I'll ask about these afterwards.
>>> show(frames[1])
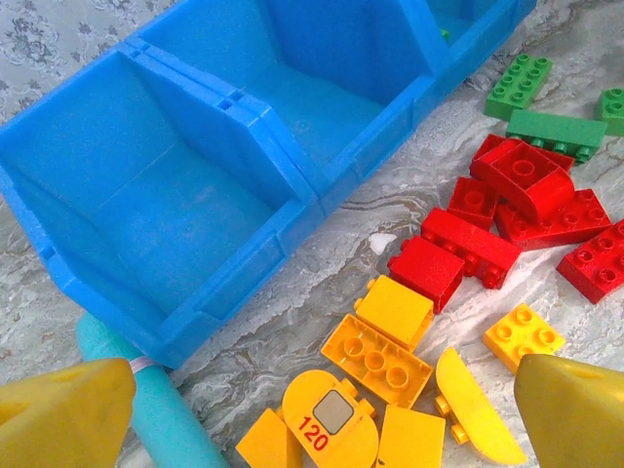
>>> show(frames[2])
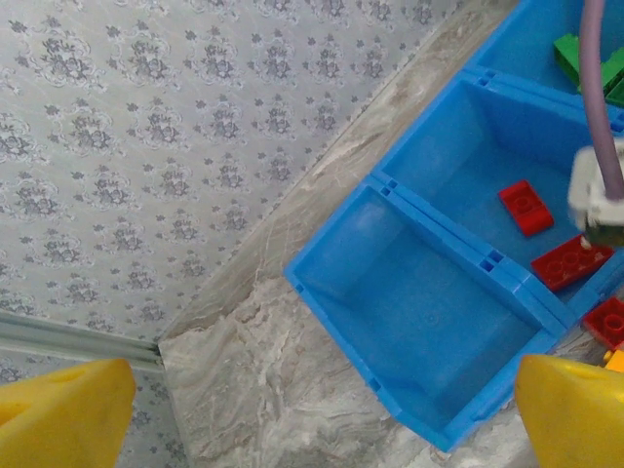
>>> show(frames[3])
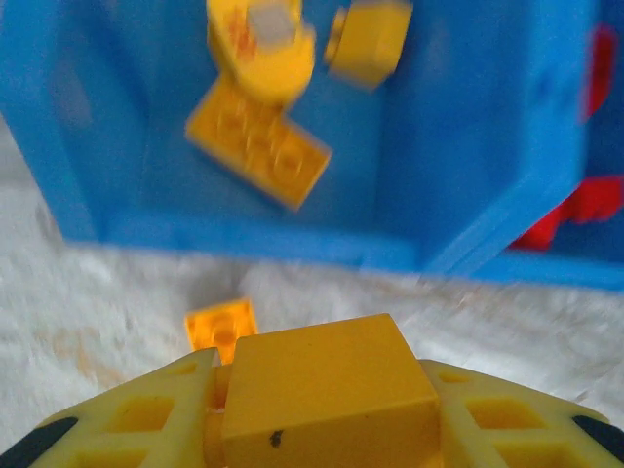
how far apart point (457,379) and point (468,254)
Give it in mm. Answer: 88
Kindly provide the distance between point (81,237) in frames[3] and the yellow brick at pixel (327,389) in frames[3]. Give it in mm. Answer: 111
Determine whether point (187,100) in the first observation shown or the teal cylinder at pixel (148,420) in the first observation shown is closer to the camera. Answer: teal cylinder at pixel (148,420) in the first observation shown
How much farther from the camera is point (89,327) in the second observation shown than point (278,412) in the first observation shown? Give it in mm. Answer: 414
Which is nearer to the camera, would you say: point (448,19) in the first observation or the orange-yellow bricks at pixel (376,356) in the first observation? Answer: orange-yellow bricks at pixel (376,356) in the first observation
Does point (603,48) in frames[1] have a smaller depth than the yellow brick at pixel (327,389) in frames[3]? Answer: No
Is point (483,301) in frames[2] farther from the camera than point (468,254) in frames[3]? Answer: Yes
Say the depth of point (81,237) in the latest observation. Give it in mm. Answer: 135
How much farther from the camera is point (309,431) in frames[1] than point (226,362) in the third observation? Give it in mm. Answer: 31
